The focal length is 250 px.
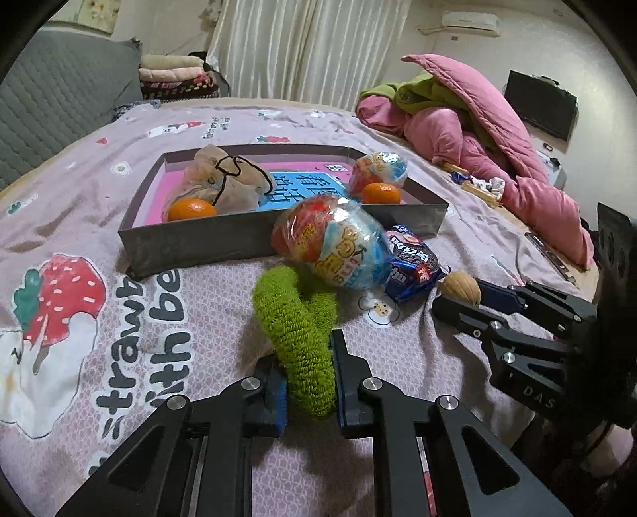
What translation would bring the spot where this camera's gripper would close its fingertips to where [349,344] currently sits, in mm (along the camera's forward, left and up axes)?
(6, -21, -7)

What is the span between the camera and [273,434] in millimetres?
66

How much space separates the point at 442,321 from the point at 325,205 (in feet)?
0.377

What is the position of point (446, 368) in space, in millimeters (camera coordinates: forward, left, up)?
(127, -81, -59)

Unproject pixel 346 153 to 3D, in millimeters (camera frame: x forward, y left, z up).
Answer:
(385, -56, 204)

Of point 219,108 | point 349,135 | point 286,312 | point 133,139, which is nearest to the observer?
point 286,312

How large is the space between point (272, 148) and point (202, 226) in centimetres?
25.2

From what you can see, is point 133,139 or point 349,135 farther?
point 349,135

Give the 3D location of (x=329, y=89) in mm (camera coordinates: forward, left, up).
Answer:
(2282, -174, 2143)

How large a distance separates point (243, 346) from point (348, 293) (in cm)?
8.0

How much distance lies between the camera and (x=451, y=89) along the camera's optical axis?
528 millimetres

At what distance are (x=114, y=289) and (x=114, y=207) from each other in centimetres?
15.1

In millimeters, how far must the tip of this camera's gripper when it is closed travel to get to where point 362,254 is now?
52

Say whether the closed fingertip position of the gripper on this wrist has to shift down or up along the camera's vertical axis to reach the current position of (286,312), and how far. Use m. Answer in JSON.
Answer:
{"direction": "up", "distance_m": 0.020}

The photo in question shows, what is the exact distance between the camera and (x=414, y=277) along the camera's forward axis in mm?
158

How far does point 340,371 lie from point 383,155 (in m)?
0.248

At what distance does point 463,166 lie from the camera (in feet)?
1.871

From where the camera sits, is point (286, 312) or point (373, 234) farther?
point (373, 234)

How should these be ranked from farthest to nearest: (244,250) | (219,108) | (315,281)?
(219,108)
(244,250)
(315,281)

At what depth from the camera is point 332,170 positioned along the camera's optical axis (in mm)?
345

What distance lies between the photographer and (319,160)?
370 millimetres

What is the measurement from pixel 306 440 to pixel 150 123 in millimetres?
796

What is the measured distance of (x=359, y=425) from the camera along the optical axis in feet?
0.209

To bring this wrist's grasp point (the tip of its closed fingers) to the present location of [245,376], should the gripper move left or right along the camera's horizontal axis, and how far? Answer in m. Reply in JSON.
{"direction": "left", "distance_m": 0.034}

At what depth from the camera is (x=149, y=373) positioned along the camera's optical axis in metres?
0.097

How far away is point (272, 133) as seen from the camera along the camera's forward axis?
1.673 feet

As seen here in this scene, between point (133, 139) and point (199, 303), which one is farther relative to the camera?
point (133, 139)
